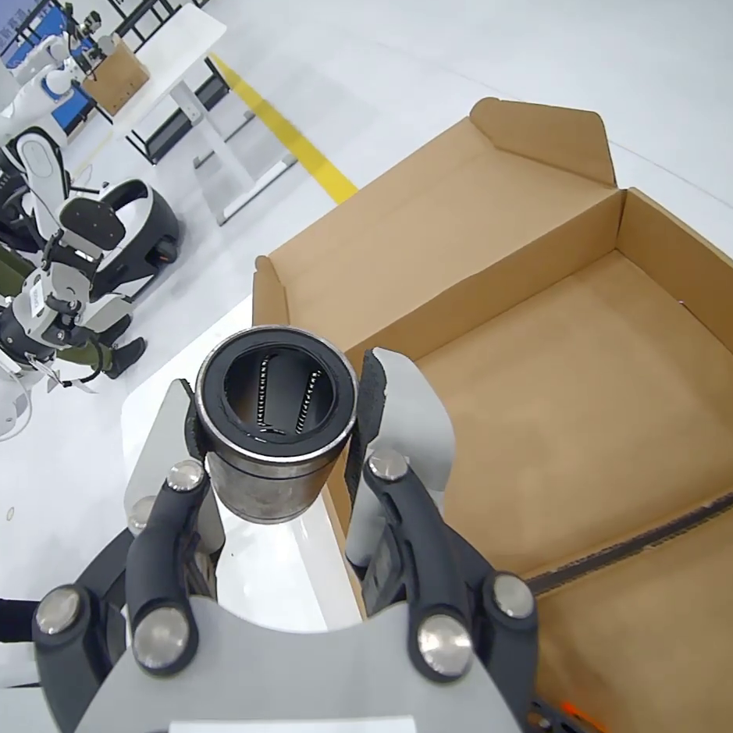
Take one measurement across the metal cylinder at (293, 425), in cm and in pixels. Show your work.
True size ~ 4.4 cm
Endpoints: (201, 425), (353, 425)
Apparent size = 353 - 201 = 152 px
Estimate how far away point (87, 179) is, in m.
3.238
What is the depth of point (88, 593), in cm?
7.0
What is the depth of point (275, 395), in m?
0.136
